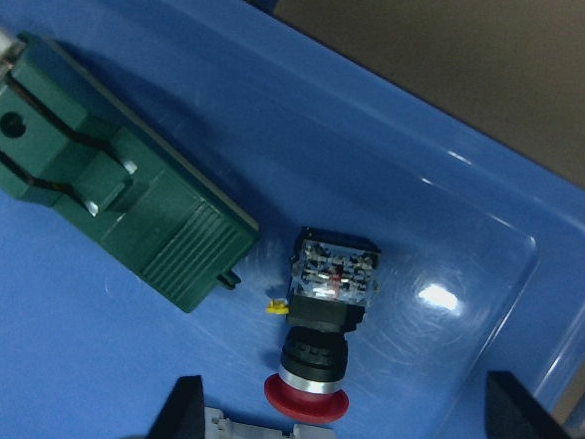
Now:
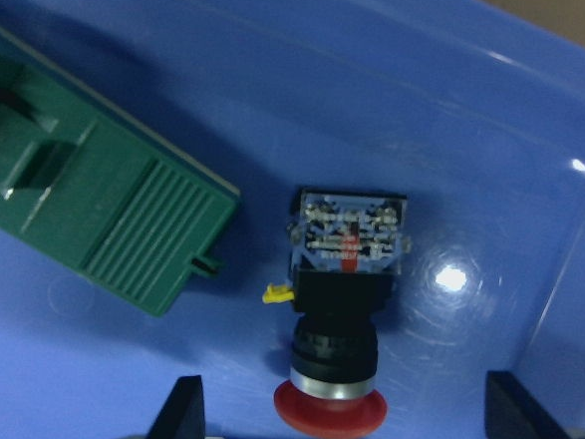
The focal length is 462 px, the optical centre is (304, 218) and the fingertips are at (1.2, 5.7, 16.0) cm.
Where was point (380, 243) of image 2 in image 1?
[357, 283]
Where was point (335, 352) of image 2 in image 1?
[314, 358]
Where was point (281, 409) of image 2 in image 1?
[269, 395]
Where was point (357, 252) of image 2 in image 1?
[339, 287]
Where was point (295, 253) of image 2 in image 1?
[294, 281]
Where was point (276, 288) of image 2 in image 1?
[276, 303]
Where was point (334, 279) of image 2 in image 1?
[319, 304]
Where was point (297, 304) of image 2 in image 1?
[290, 318]
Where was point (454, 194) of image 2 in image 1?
[425, 248]
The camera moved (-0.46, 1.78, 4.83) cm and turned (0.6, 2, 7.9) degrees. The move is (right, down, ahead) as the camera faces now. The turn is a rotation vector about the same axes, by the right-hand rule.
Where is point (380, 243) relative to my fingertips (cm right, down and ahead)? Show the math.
Match in image 1: (357, 283)
Lens distortion: small
Without the rotation = (357, 283) rotated by (-0.6, -2, -7.9) degrees = (350, 281)
Shift in y = 281 - 243 = 38 px
Pixels from centre = 281 - 218 = 63 px
Depth = (focal length * move down - pixels from centre * move ahead) / shift = (462 * 1.78 - 63 * 4.83) / 38 = (822.36 - 304.29) / 38 = 518.07 / 38 = 13.6 cm
Right of the camera = (x - centre x) * depth / focal length = (380 - 304) * 13.6 / 462 = 2.2 cm
Down from the camera = (y - centre y) * depth / focal length = (243 - 218) * 13.6 / 462 = 0.7 cm
From the fingertips = (right, down, depth) - fingertips = (2.2, 0.7, 13.6) - (1.2, 5.7, 16.0) = (1.0, -5.0, -2.4) cm
Would the fingertips close on that exact spot? no
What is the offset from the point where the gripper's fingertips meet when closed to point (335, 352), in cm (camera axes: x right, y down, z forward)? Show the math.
Match in image 1: (314, 358)
Lens distortion: small
Without the rotation = (314, 358) rotated by (-0.6, -2, -7.9) degrees = (317, 362)
Shift in x = 317 - 335 = -18 px
Pixels from centre = 317 - 304 = 13 px
Depth = (focal length * move right - pixels from centre * move ahead) / shift = (462 * (-0.46) - 13 * 4.83) / (-18) = (-212.52 - 62.79) / (-18) = -275.31 / (-18) = 15.3 cm
Right of the camera = (x - centre x) * depth / focal length = (335 - 304) * 15.3 / 462 = 1.0 cm
Down from the camera = (y - centre y) * depth / focal length = (352 - 218) * 15.3 / 462 = 4.4 cm
From the fingertips = (right, down, depth) - fingertips = (1.0, 4.4, 15.3) - (1.2, 5.7, 16.0) = (-0.2, -1.3, -0.7) cm
Would the fingertips close on that exact spot? maybe
